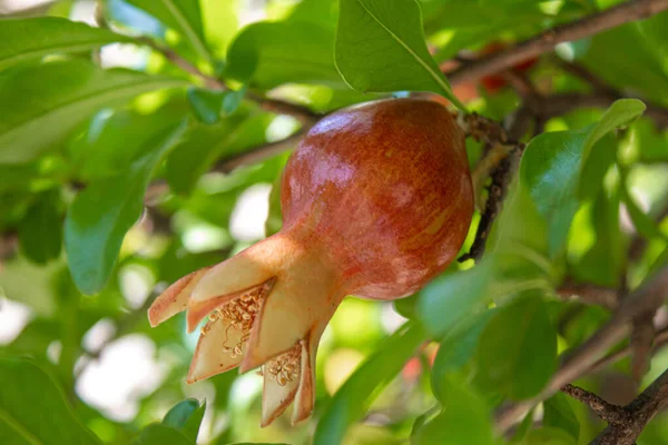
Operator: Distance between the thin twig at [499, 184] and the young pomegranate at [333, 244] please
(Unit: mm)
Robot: 50 mm
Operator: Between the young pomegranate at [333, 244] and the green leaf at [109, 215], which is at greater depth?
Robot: The green leaf
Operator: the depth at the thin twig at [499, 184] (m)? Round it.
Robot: 0.27 m
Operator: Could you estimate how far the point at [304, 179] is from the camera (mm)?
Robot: 252 mm
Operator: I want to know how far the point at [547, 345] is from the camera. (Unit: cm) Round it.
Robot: 24 cm
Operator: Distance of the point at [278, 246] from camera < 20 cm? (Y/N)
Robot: N
